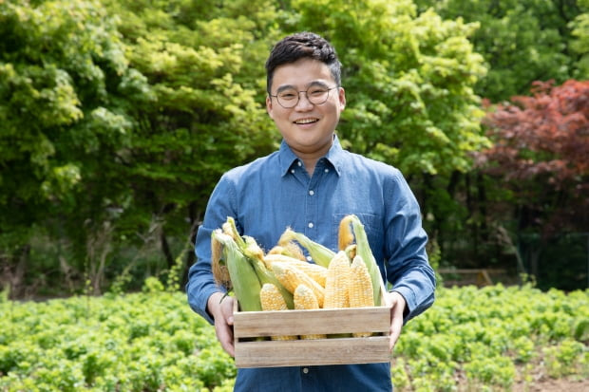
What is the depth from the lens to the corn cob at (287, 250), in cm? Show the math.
Opposite edges: (268, 252), (307, 259)
Actual span across the line of sight: about 12.7 cm
Span in pixels = sqrt((307 - 268)^2 + (259 - 252)^2) = 40 px
Focal length: about 690 px
Depth = focal length * actual span / span in pixels = 690 * 12.7 / 40 = 219.1 cm
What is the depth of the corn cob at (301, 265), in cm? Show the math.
Opposite edges: (264, 257), (325, 281)
Actual span across the line of sight: about 20.0 cm
Span in pixels = sqrt((325 - 264)^2 + (281 - 257)^2) = 66 px
Depth = focal length * actual span / span in pixels = 690 * 20.0 / 66 = 209.1 cm
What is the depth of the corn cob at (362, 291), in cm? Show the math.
Opposite edges: (358, 255), (363, 336)
Actual span across the line of sight: about 23.7 cm
Span in pixels = sqrt((363 - 358)^2 + (336 - 255)^2) = 81 px
Depth = focal length * actual span / span in pixels = 690 * 23.7 / 81 = 201.9 cm
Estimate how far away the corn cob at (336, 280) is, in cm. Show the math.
Opposite edges: (339, 251), (336, 308)
Actual span across the line of sight: about 16.8 cm
Span in pixels = sqrt((339 - 336)^2 + (308 - 251)^2) = 57 px
Depth = focal length * actual span / span in pixels = 690 * 16.8 / 57 = 203.4 cm
